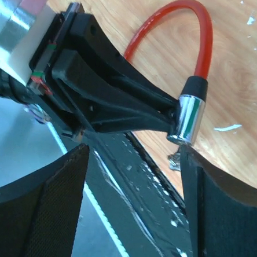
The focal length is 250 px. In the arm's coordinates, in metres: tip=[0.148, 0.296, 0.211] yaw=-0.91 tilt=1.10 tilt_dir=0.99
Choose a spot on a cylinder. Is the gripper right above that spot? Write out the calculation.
Cylinder: pixel (189, 118)
Going straight down, the gripper lands at: (224, 150)
Offset right in the image ≈ 0.007 m (measured parallel to the ground, though from here the point appears left of the landing spot)
Offset up in the image ≈ 0.026 m
Image right, in the arm's axes = (cos(yaw), sin(yaw)) = (cos(-0.91), sin(-0.91)) = (0.614, -0.790)
Image up, in the arm's axes = (-sin(yaw), cos(yaw)) = (0.790, 0.614)
Move = offset right × image right + offset up × image up = 0.007 × (0.614, -0.790) + 0.026 × (0.790, 0.614) = (0.025, 0.010) m
Target = tip + move = (0.148, 0.296) + (0.025, 0.010) = (0.173, 0.306) m
Distance to move = √(0.025² + 0.010²) = 0.027 m
Lined up (within 0.02 m)? 0.027 ≥ 0.02, so no
